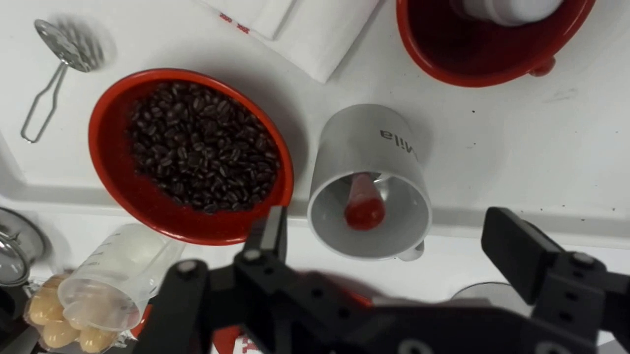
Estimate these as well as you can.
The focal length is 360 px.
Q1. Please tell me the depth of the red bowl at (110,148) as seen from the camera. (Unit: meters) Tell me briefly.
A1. That's 0.297 m.

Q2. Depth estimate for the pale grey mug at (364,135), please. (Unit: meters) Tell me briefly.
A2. Around 0.251 m.

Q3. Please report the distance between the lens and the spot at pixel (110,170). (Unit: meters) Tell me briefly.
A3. It's 0.302 m away.

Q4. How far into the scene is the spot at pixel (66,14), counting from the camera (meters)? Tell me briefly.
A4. Estimated at 0.282 m.

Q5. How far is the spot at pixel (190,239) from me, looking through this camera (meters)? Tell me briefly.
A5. 0.326 m from the camera.

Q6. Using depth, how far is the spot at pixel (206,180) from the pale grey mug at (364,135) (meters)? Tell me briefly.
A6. I get 0.158 m.

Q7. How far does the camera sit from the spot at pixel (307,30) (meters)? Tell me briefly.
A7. Depth: 0.261 m.

